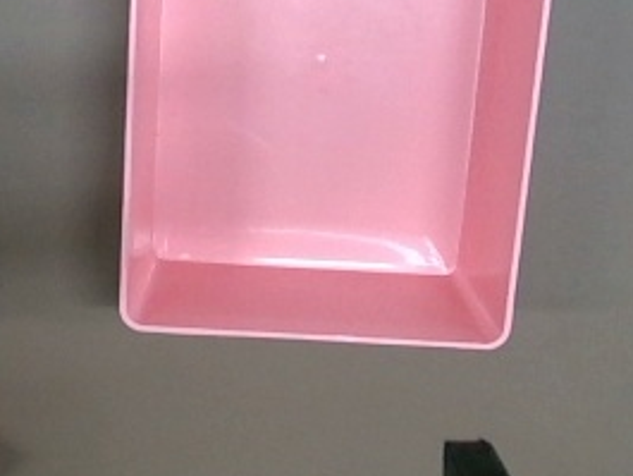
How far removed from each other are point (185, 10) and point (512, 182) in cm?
24.2

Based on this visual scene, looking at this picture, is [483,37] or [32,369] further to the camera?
[32,369]

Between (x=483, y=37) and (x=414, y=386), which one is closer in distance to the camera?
(x=483, y=37)

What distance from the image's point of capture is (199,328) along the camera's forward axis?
1.899 feet

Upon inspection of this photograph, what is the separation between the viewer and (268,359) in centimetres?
70.0

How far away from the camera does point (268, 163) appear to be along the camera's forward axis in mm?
650

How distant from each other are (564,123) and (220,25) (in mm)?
249

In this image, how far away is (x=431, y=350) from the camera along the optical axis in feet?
2.320

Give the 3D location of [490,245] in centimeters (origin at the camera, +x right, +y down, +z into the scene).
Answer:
(11.2, 0.3, 61.7)

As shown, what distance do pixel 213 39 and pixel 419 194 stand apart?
18.2cm

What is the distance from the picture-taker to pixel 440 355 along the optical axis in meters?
0.709

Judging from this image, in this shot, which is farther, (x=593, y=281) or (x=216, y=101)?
(x=593, y=281)

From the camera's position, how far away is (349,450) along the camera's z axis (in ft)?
2.395

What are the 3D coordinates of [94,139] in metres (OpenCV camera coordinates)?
(-0.156, -0.069, 0.636)

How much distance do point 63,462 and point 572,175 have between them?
0.434m

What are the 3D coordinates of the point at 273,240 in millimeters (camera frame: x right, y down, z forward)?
(-32, 1, 669)

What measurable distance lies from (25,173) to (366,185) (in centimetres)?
24.2

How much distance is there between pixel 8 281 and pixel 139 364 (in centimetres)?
11.5

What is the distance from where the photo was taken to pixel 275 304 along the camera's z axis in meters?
0.620

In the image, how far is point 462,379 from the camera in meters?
0.717

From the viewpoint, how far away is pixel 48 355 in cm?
68.7
